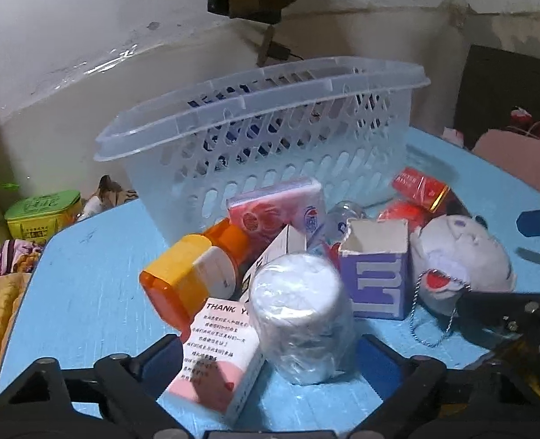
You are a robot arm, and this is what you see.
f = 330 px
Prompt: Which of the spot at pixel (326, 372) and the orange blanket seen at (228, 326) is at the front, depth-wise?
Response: I don't see an orange blanket.

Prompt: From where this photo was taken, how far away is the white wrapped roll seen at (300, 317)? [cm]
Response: 12.4 cm

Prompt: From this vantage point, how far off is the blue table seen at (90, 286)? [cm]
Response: 28.2 cm

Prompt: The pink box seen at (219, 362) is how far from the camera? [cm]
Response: 15.5 cm

